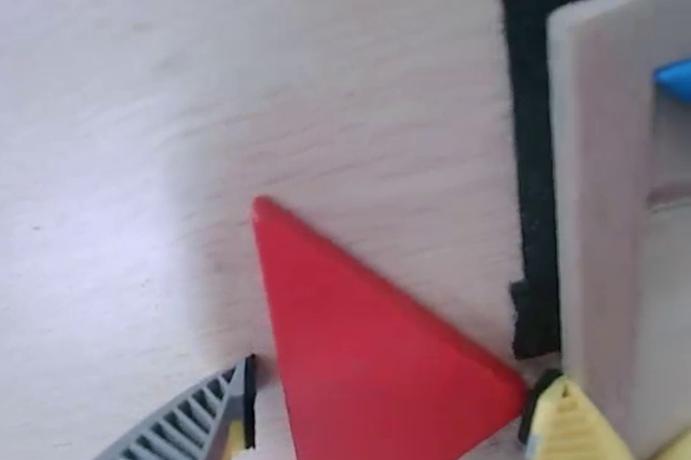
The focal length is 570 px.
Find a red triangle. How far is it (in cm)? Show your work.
Location: (373, 388)
Edge pixels: (280, 377), (469, 339)
Span in the image = sqrt((469 - 280)^2 + (377 - 339)^2) = 193 px
True span ≈ 3.8 cm
Depth = focal length * true span / span in the image = 570 * 3.8 / 193 = 11.2 cm
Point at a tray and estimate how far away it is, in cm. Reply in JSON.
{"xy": [604, 187], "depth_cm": 8.8}
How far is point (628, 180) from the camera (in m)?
0.087
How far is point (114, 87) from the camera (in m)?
0.083
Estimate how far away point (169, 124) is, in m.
0.086
